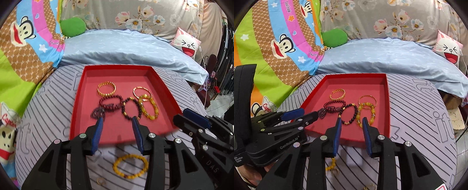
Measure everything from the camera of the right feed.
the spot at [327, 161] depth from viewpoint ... 16.0 cm
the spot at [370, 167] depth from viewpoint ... 13.9 cm
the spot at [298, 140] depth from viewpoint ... 8.2 cm
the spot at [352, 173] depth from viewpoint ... 13.5 cm
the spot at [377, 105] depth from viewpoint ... 25.5 cm
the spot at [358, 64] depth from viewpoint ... 46.0 cm
